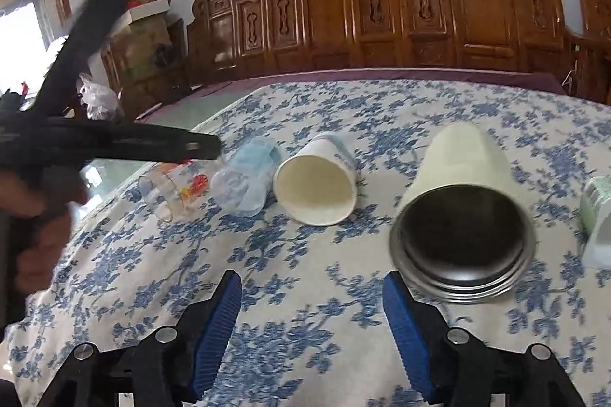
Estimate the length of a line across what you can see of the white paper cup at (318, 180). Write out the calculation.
Physical size ≈ 7.1 cm
Endpoints: (296, 154), (347, 216)
Apparent size = √((347 − 296)² + (216 − 154)²) = 80 px
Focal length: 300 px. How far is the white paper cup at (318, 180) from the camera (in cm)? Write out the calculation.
Depth = focal length × physical size / apparent size = 300 × 7.1 / 80 = 26.6 cm
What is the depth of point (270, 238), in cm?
27.4
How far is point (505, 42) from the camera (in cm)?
85.5
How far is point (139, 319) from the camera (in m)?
0.220
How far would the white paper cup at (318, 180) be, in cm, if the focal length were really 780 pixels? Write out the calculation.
Depth = focal length × physical size / apparent size = 780 × 7.1 / 80 = 69.2 cm
